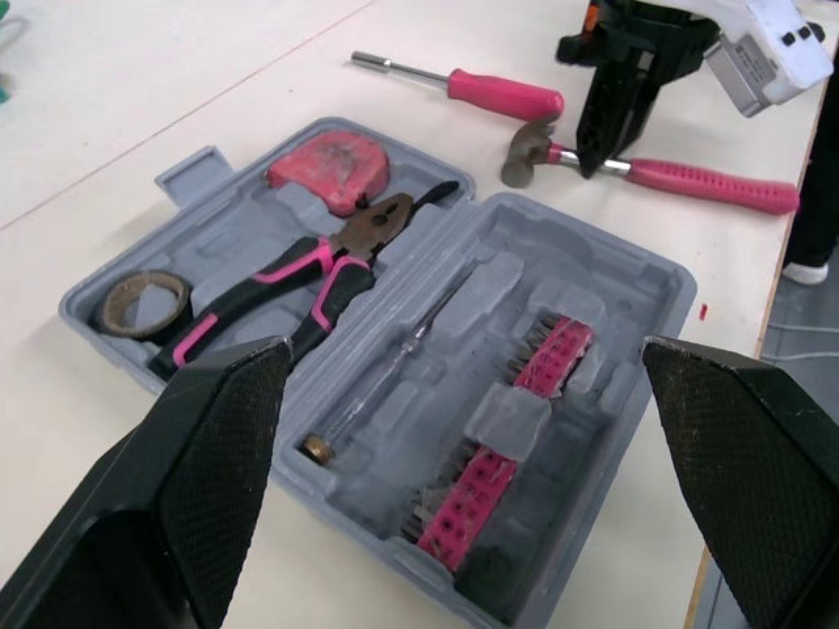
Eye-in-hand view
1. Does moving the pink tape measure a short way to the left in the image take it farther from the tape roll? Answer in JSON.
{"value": "no"}
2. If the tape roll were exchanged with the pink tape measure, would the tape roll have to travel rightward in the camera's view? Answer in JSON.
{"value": "yes"}
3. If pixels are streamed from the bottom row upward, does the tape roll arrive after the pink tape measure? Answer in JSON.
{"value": "no"}
